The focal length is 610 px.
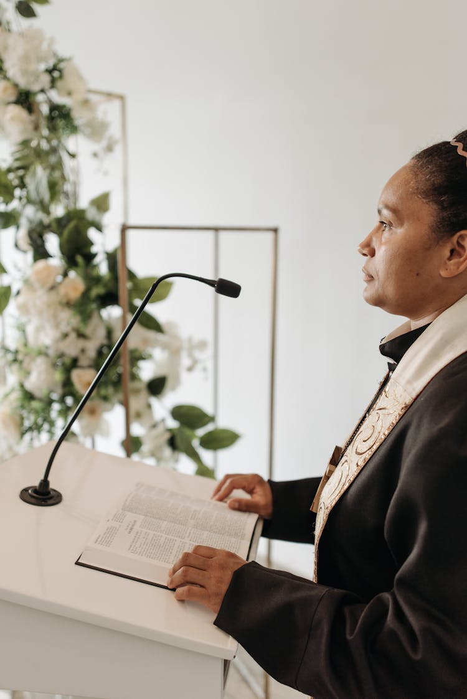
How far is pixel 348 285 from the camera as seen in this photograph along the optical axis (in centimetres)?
211

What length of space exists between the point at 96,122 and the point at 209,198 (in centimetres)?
56

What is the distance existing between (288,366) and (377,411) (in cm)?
133

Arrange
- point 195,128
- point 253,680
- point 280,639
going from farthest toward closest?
1. point 195,128
2. point 253,680
3. point 280,639

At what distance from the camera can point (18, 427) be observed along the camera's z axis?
2.05 meters

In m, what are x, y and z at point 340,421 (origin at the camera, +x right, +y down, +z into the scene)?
(0.39, 0.26, 2.21)

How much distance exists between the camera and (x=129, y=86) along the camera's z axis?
2.62 metres

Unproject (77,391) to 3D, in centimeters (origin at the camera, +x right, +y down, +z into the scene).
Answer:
(-53, 14, 205)

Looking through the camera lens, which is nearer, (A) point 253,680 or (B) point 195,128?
(A) point 253,680

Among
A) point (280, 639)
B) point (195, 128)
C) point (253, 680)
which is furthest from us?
point (195, 128)

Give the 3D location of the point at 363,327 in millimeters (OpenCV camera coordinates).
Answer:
(446, -75, 2074)

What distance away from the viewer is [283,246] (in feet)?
7.47

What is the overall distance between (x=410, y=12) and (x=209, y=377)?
5.00 feet

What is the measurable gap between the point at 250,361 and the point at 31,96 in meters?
1.24

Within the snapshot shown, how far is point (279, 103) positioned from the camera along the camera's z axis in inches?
86.7

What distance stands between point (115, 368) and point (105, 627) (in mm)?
1361

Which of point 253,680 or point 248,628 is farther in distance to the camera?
point 253,680

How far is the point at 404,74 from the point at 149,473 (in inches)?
55.9

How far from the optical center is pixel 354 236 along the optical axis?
2062mm

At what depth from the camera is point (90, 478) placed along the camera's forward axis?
51.9 inches

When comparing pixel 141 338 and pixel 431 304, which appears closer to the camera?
pixel 431 304

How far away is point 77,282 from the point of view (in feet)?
6.39

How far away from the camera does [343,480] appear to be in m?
1.02
